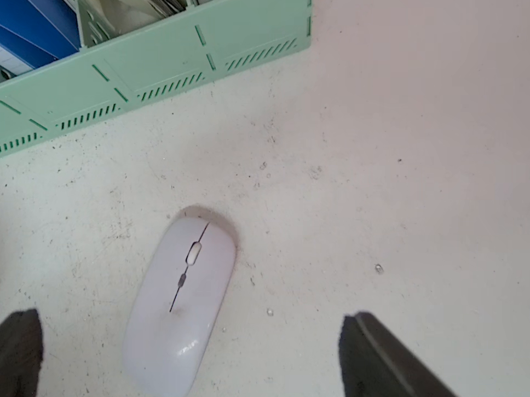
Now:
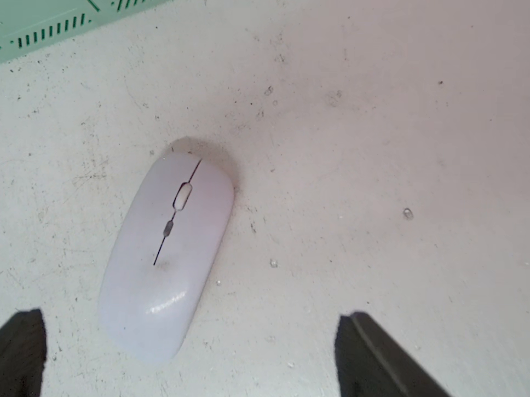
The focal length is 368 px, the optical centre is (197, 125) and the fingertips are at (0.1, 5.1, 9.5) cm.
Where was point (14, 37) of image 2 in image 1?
[59, 122]
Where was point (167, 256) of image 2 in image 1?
[181, 304]
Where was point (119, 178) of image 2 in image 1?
[140, 238]
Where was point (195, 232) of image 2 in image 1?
[204, 284]
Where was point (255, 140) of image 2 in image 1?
[253, 207]
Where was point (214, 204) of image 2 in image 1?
[219, 261]
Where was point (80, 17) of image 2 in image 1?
[112, 106]
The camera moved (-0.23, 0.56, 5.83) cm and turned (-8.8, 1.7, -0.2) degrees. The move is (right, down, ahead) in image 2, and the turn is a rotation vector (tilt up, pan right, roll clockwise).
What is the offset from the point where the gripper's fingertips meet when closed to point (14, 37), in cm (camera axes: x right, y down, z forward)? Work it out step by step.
In image 1: (59, 122)
Lens distortion: small
Corrected for the turn = (59, 122) rotated by (8.8, -1.7, 0.2) degrees = (45, 64)
Shift in x = 45 - 14 = 31 px
Pixels from centre = 45 - 197 = -152 px
Depth = (focal length · move right - pixels from centre · move ahead) / shift = (368 · (-0.23) - (-152) · 5.83) / 31 = (-84.64 - (-886.16)) / 31 = 801.52 / 31 = 25.9 cm
Right of the camera ≈ -12.8 cm
Down from the camera ≈ -5.8 cm
Offset = (right, down, depth) - fingertips = (-12.8, -5.8, 25.9) - (0.1, 5.1, 9.5) = (-12.9, -10.9, 16.4) cm
Between the fingers? no
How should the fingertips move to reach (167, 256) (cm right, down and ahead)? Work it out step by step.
In image 1: (181, 304)
Lens distortion: small, but non-square pixels can throw off triangulation
Depth by eye ≈ 20.4 cm
Right of the camera ≈ -1.7 cm
Down from the camera ≈ 6.8 cm
Offset = (right, down, depth) - fingertips = (-1.7, 6.8, 20.4) - (0.1, 5.1, 9.5) = (-1.8, 1.7, 10.9) cm
Between the fingers? no
